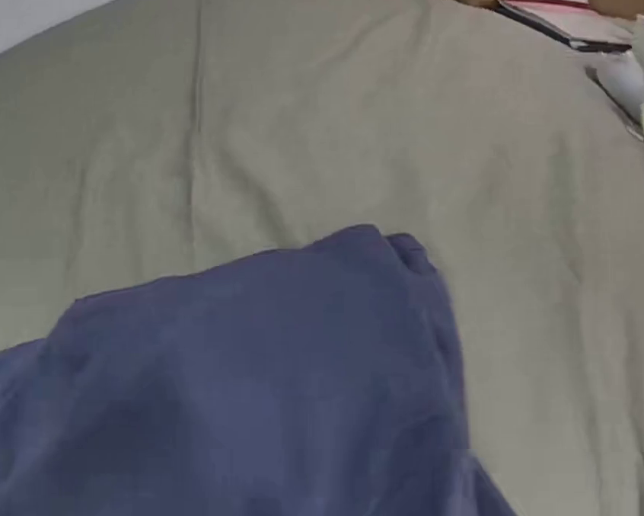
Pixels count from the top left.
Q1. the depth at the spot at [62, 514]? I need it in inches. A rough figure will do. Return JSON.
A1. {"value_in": 5}

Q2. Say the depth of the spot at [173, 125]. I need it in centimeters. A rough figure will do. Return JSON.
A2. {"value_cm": 35}

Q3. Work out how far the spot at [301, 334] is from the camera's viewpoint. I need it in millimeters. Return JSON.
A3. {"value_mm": 163}

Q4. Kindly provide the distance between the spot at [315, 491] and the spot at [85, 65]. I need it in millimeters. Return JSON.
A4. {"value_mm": 611}

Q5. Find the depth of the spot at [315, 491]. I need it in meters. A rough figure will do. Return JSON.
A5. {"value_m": 0.12}

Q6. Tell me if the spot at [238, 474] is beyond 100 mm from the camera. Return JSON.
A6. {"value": true}

